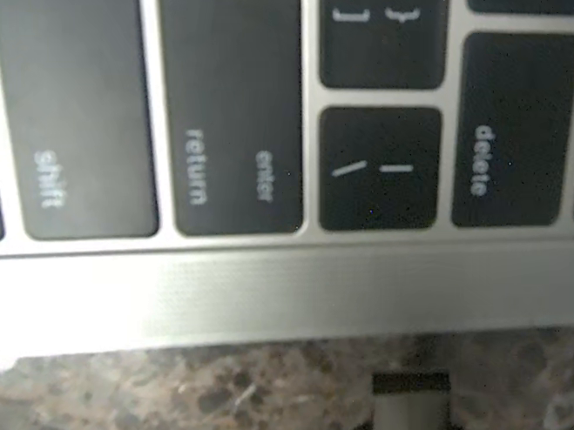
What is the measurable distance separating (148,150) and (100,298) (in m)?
0.022

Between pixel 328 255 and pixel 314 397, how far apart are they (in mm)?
32

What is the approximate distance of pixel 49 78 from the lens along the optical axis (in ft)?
0.236

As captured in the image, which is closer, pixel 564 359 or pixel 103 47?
pixel 103 47

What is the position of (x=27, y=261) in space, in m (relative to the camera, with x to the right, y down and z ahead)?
(-0.032, 0.005, 0.085)

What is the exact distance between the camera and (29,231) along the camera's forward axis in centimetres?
8.2

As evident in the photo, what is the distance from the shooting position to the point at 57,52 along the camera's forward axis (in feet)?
0.232

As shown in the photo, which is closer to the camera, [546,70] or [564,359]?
[546,70]

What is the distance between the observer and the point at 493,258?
8.3 cm

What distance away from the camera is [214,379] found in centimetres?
10.4

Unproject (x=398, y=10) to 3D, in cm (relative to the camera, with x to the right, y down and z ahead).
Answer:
(1.3, -2.3, 6.7)

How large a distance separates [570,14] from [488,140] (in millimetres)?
18

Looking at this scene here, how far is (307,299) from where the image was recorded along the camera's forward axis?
87 mm

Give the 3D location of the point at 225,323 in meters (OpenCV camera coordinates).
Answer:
(-0.008, 0.014, 0.089)

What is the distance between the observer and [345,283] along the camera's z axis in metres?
0.085

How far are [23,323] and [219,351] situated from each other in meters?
0.028

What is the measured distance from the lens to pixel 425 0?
0.217 ft

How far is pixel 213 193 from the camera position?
7.8cm

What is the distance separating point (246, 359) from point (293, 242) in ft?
0.091

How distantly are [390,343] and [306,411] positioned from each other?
1.8cm
